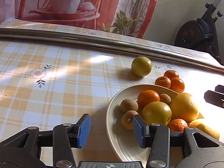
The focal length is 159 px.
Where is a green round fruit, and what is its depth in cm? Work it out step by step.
Position in the image: (141, 66)
Edge pixels: (138, 76), (144, 56)
Size in pixels = √((144 - 138)² + (76 - 56)²) = 21 px
Physical size ≈ 4.6 cm
Distance = focal length · physical size / size in pixels = 159 · 4.6 / 21 = 34.8 cm
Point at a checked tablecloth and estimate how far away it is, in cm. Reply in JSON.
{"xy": [7, 89], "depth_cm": 22.9}
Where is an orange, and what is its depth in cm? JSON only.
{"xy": [148, 98], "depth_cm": 25.6}
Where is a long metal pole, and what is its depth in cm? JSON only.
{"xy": [92, 42], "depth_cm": 39.2}
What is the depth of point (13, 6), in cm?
46.7
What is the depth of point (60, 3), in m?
0.592
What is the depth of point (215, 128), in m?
0.203
